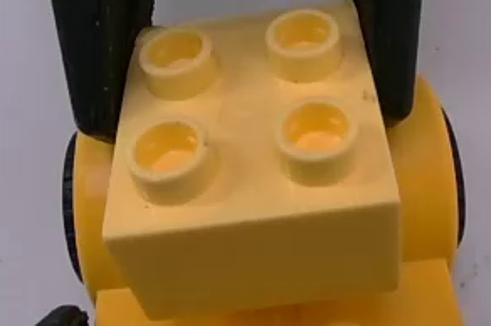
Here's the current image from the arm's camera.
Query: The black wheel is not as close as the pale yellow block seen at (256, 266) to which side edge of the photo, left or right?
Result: Left
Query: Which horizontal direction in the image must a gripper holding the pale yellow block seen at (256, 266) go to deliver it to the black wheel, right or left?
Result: Right
